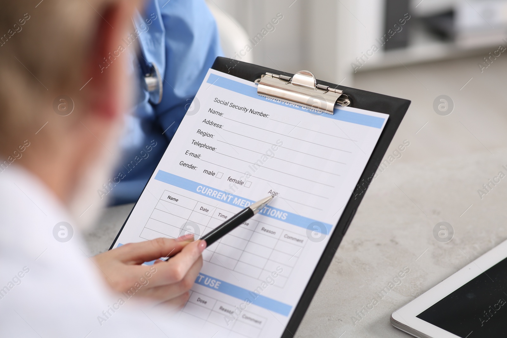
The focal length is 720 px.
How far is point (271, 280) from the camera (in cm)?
76.5
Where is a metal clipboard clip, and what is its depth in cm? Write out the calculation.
Position in the image: (301, 91)
Opposite edges: (255, 81), (349, 102)
Size in the image = sqrt((349 - 255)**2 + (102 - 81)**2) = 96 px
True size ~ 11.3 cm
Depth = focal length * true size / size in the image = 720 * 11.3 / 96 = 84.8 cm
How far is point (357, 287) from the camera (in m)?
0.883
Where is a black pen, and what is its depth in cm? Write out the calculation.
Position in the image: (234, 221)
Opposite edges: (203, 240), (272, 196)
Size in the image = sqrt((272 - 203)**2 + (240 - 196)**2) = 82 px
True size ~ 9.0 cm
Depth = focal length * true size / size in the image = 720 * 9.0 / 82 = 79.0 cm
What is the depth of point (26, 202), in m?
0.626
